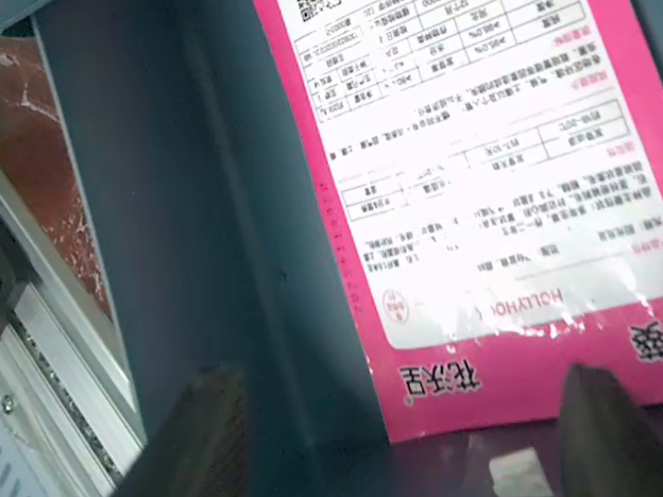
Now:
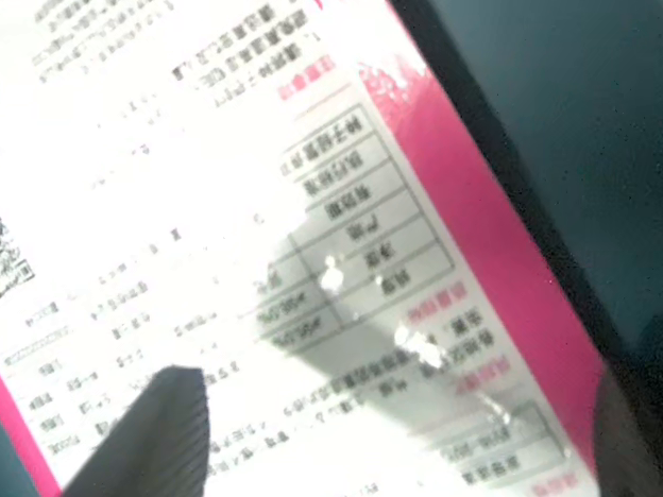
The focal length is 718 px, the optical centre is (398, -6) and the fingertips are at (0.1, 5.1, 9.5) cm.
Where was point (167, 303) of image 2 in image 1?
[418, 22]
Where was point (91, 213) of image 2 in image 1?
out of view
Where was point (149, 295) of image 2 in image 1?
[408, 17]
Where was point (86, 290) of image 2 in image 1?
[370, 12]
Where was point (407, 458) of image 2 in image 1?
[538, 125]
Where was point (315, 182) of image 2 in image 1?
out of view
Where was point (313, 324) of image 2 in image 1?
[500, 41]
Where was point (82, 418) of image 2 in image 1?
[347, 92]
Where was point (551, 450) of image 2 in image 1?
[622, 128]
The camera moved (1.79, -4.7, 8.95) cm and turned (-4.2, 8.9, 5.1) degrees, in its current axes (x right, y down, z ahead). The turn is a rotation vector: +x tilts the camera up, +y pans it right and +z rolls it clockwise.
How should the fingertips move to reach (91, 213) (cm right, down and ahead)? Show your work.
Match in image 1: out of view, so can't triangulate
Estimated depth ≈ 11.7 cm
Right of the camera ≈ -5.0 cm
Down from the camera ≈ 3.3 cm
From the fingertips = (right, down, depth) − fingertips = (-5.0, 3.3, 11.7) − (0.1, 5.1, 9.5) = (-5.1, -1.8, 2.2) cm
Between the fingers? no
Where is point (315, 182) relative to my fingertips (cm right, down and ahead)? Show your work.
Match in image 1: out of view, so can't triangulate
Estimated depth ≈ 10.8 cm
Right of the camera ≈ -1.3 cm
Down from the camera ≈ 2.6 cm
From the fingertips = (right, down, depth) − fingertips = (-1.3, 2.6, 10.8) − (0.1, 5.1, 9.5) = (-1.4, -2.5, 1.3) cm
Between the fingers? no
